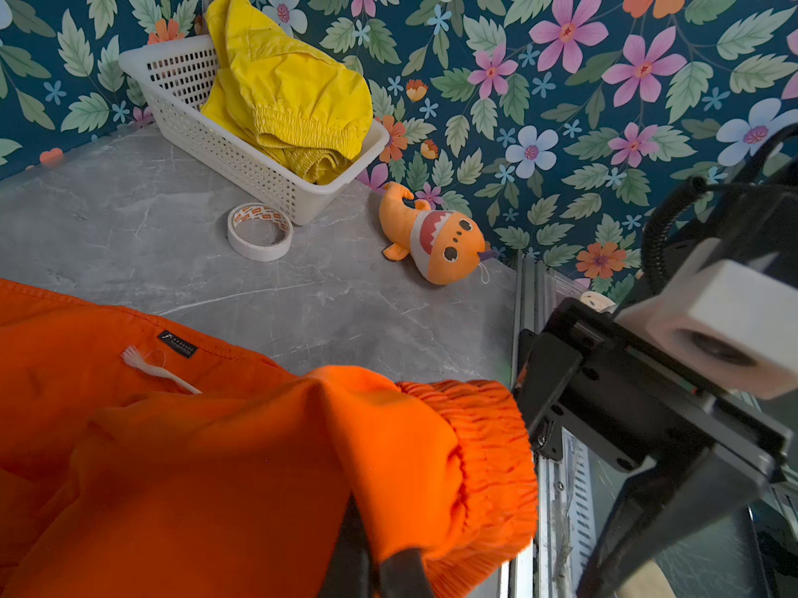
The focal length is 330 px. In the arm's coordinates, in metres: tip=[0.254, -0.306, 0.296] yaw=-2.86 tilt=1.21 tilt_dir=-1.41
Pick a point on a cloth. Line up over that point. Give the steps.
Cloth: pixel (33, 482)
Spot straight below the gripper: (277, 580)
Error right in the image ≈ -0.207 m
Error up in the image ≈ 0.056 m
Image right, in the arm's axes = (cos(yaw), sin(yaw)) = (cos(-2.86), sin(-2.86)) = (-0.961, -0.278)
Image up, in the arm's axes = (-sin(yaw), cos(yaw)) = (0.278, -0.961)
Move = error right · image right + error up · image up = -0.207 · (-0.961, -0.278) + 0.056 · (0.278, -0.961) = (0.214, 0.004) m
Target = tip + move = (0.254, -0.306) + (0.214, 0.004) = (0.468, -0.302) m
Distance to move = √(0.214² + 0.004²) = 0.214 m
Lined up already (within 0.02 m)? 0.214 ≥ 0.02, so no
